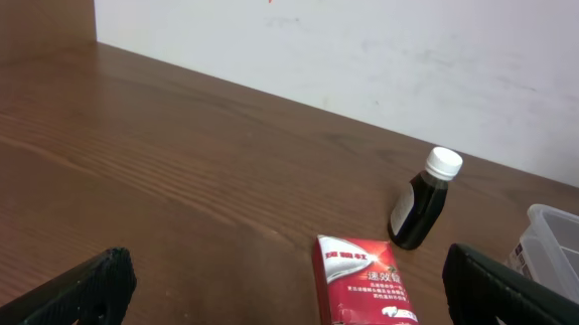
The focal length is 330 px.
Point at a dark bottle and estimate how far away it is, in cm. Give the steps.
Position in the image: (421, 201)
Edges: (407, 186), (441, 208)
Size in the image = sqrt((441 - 407)^2 + (208 - 186)^2) = 40 px
Actual size: about 3.9 cm
Distance from the camera = focal length * actual size / size in the image = 330 * 3.9 / 40 = 32.2 cm
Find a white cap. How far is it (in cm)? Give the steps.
Position in the image: (443, 160)
Edges: (436, 177), (450, 150)
Size in the image = sqrt((450 - 436)^2 + (177 - 150)^2) = 30 px
Actual size: about 2.9 cm
Distance from the camera = focal length * actual size / size in the image = 330 * 2.9 / 30 = 31.9 cm
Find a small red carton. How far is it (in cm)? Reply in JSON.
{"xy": [365, 301], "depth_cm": 24.3}
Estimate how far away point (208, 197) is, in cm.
35.9
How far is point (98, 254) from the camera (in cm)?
27.4
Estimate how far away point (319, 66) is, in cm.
57.9
